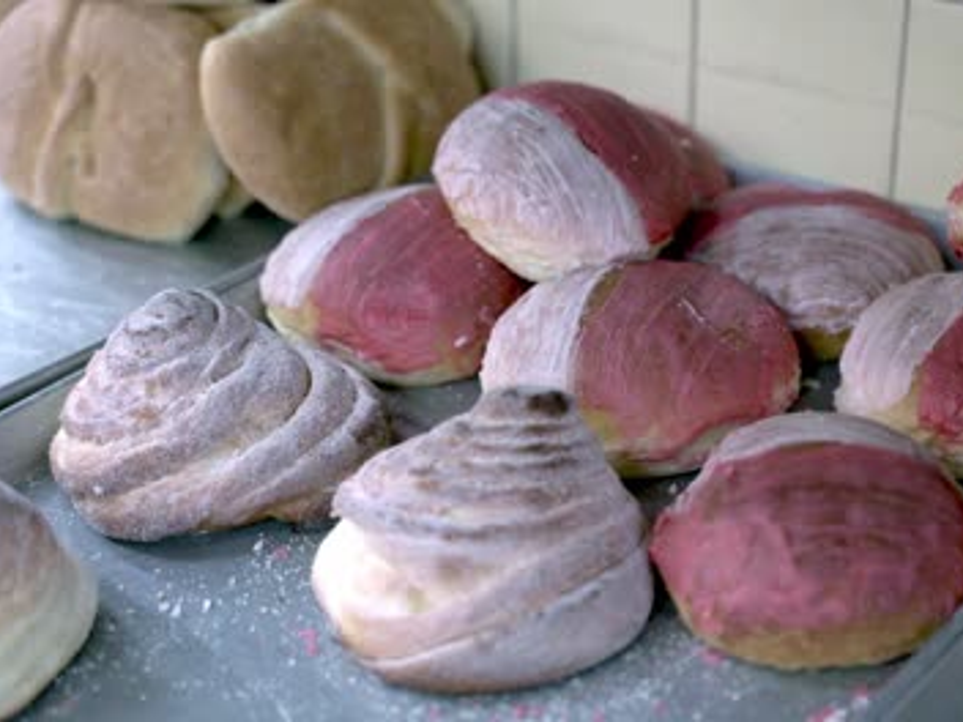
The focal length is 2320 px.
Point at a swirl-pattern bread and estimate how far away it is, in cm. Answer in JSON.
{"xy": [488, 551], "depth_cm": 84.6}
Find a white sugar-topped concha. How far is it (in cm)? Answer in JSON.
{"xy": [209, 425], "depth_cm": 92.5}
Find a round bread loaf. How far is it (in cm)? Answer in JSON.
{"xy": [819, 542], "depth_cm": 85.4}
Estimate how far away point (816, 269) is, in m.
1.03
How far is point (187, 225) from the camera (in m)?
1.19
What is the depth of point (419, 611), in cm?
85.0
